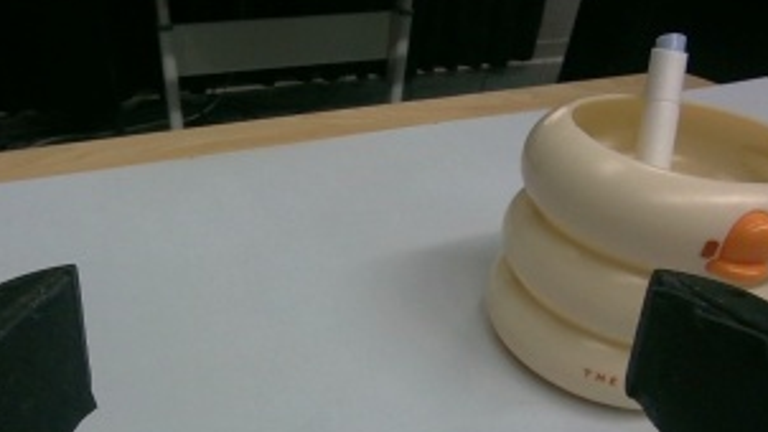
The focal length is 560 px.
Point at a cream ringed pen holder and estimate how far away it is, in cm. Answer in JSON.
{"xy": [657, 250], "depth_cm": 17.3}
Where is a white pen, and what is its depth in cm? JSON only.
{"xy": [659, 100], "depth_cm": 21.3}
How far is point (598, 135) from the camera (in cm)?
23.7
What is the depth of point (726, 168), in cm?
22.3
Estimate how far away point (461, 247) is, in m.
0.307
